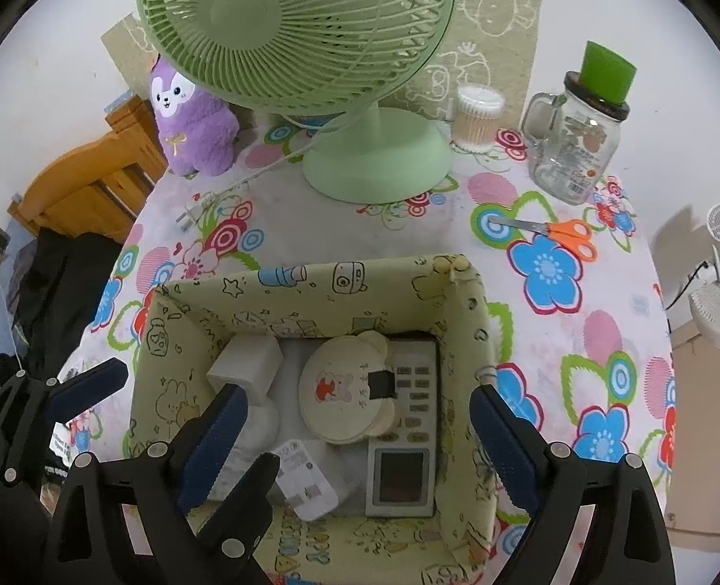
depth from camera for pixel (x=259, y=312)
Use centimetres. 17.2 cm.
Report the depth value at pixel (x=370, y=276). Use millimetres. Depth: 145 mm.
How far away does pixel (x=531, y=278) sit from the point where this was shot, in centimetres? Roughly 23.4 cm.
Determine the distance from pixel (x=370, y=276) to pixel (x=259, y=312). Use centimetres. That's roughly 7.4 cm.
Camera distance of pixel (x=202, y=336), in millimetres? Its depth is about 194 mm.
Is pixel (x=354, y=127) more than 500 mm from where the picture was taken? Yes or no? No.
